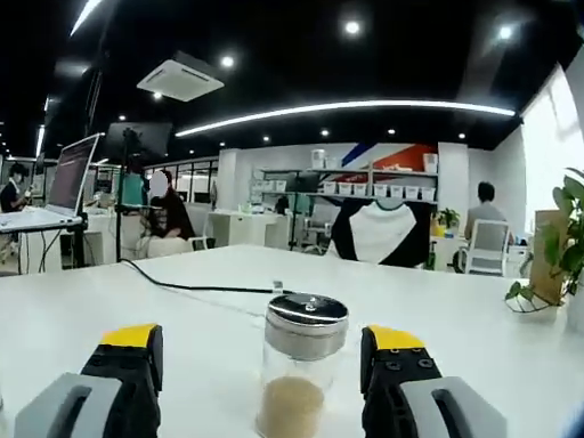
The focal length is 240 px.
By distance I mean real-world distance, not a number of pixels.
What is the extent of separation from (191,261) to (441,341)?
668 mm

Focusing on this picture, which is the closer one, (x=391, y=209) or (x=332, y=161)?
(x=391, y=209)

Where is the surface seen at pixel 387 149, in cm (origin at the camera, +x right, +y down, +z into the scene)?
(210.7, -148.6, 482.3)

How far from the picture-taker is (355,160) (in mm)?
5159

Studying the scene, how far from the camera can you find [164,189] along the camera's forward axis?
191.7cm

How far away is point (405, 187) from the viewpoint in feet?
14.162

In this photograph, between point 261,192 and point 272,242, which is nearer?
point 272,242

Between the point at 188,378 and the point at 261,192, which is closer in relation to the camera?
the point at 188,378

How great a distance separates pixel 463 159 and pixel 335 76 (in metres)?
2.999

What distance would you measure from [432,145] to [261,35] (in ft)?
12.858

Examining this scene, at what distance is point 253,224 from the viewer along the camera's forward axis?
3413 mm

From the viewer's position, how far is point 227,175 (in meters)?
5.281

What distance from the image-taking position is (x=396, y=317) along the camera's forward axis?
393 mm

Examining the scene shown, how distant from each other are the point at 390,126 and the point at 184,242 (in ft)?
15.004

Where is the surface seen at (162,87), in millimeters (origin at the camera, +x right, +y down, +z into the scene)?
(-1723, -1848, 2605)

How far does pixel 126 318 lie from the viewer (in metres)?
0.280

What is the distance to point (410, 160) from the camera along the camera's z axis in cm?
452.3
